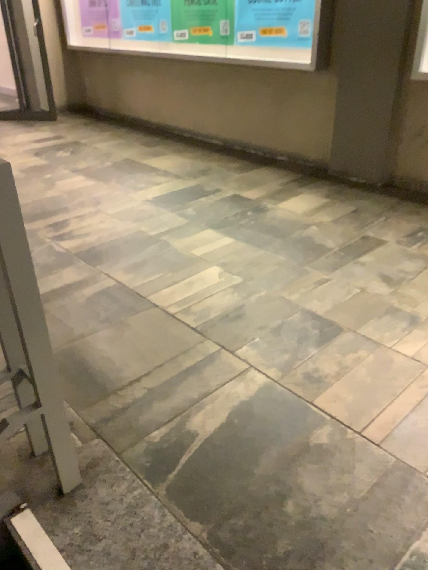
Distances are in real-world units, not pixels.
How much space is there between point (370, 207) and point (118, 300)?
1.83m

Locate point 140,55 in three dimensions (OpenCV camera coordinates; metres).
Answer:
(-0.76, -2.33, 5.00)

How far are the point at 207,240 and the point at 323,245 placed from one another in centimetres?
64

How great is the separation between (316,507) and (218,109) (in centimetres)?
400

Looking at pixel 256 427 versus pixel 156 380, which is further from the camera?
pixel 156 380

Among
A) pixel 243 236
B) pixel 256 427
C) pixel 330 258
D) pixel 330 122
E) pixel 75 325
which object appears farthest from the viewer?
pixel 330 122

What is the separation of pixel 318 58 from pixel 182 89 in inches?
67.2

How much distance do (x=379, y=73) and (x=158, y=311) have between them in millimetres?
2344

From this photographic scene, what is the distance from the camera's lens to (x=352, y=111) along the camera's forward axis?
11.3ft

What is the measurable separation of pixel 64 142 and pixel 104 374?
3.63 metres

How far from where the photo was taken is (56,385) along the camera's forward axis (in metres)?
1.15

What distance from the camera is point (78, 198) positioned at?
11.0 ft

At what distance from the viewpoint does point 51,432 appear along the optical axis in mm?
1231

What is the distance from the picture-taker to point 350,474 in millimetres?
1327

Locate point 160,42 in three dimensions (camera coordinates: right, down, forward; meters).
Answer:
(-0.53, -2.40, 4.84)

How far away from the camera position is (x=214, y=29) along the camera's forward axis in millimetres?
4285

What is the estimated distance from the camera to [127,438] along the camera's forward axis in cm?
145

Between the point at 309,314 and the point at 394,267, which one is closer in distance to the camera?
the point at 309,314

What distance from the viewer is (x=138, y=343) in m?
1.88

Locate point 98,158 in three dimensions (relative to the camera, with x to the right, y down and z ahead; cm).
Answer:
(-102, -107, 423)

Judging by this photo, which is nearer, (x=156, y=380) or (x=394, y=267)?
(x=156, y=380)

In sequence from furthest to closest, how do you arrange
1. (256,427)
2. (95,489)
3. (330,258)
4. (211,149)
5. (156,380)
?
1. (211,149)
2. (330,258)
3. (156,380)
4. (256,427)
5. (95,489)

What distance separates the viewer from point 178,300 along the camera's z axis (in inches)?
84.9
